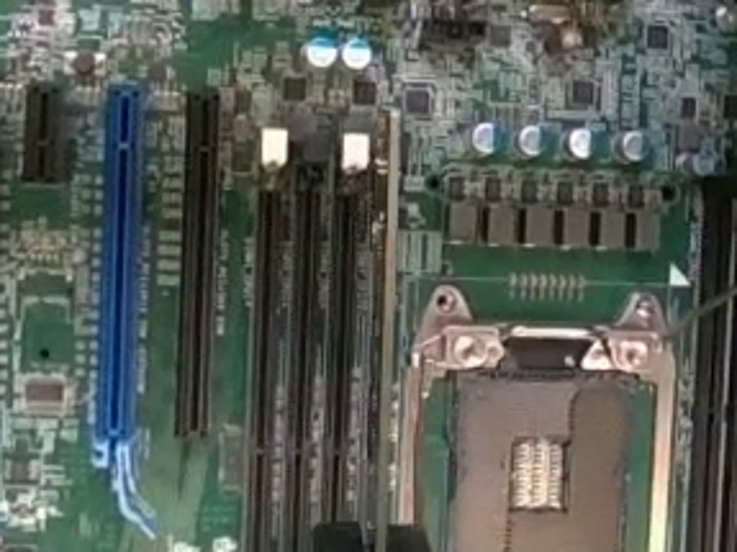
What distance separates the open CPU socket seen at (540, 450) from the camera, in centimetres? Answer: 28.5 cm or so.
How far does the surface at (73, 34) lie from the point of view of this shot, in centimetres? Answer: Close to 25.9 cm.
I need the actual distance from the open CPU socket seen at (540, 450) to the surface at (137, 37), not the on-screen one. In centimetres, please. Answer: ~15.7 cm
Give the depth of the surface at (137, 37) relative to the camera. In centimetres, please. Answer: Approximately 26.1 cm.
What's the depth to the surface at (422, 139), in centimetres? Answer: Maybe 27.5 cm.
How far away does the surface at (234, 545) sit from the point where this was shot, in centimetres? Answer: The depth is 27.4 cm.
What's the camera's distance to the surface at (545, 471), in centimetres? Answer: Approximately 28.5 cm.
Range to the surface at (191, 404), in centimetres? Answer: It's about 26.3 cm away.
